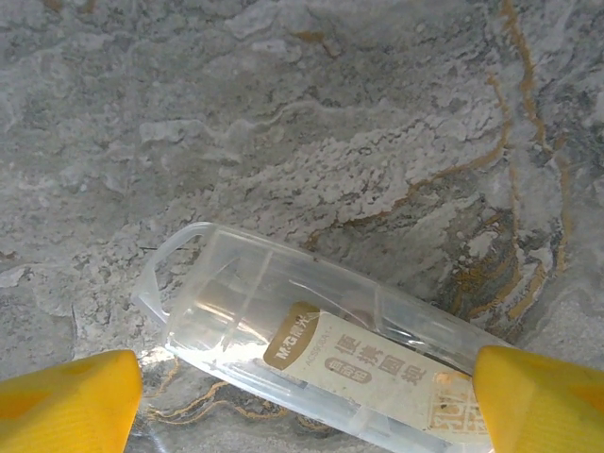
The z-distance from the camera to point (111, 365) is 83 millimeters.
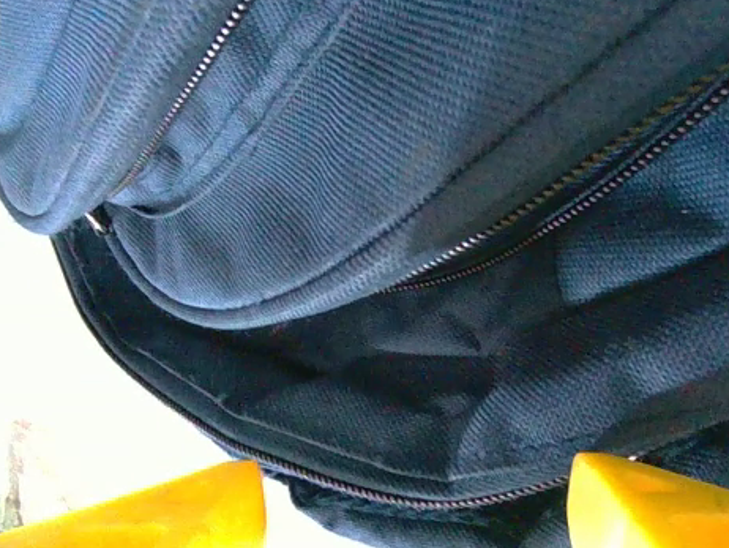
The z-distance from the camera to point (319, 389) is 144 millimeters.
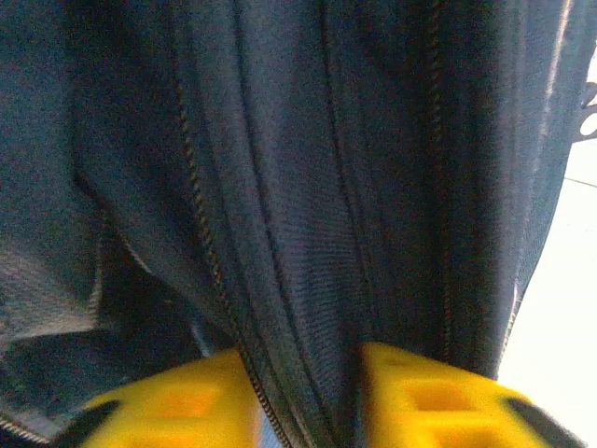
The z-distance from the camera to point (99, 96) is 76 millimeters.
